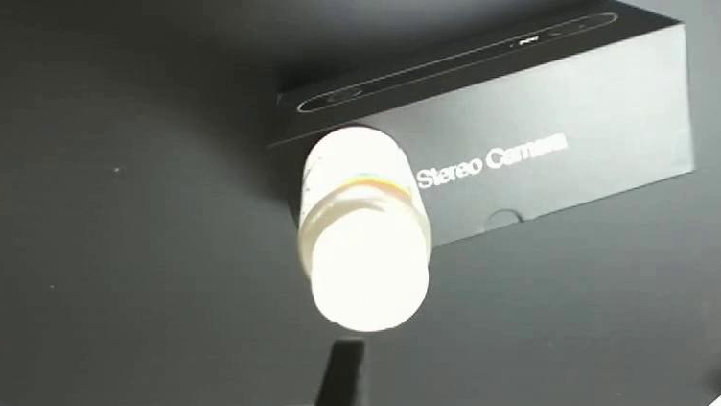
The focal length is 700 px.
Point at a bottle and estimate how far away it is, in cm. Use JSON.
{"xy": [363, 225], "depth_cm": 24.8}
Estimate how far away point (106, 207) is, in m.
0.430
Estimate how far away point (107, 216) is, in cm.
43.2
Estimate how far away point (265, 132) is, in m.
0.422
